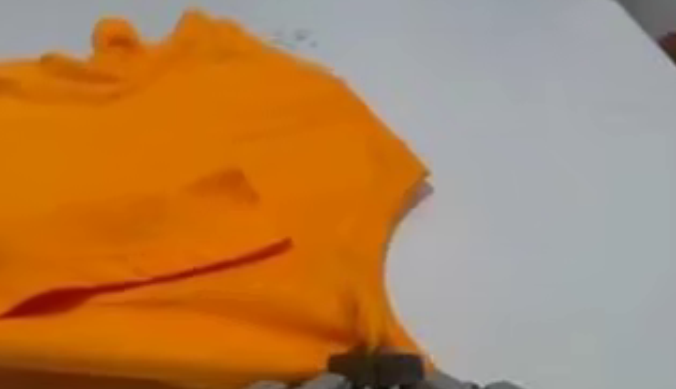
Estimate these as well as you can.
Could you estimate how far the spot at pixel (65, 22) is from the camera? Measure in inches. 22.7 inches
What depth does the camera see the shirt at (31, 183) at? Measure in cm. 35.6 centimetres
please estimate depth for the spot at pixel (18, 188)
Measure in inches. 13.8 inches
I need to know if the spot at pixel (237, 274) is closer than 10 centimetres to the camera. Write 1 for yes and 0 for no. 0
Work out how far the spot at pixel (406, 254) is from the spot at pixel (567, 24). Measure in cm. 36.1 centimetres
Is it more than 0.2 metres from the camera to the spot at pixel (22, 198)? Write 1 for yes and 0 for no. 1
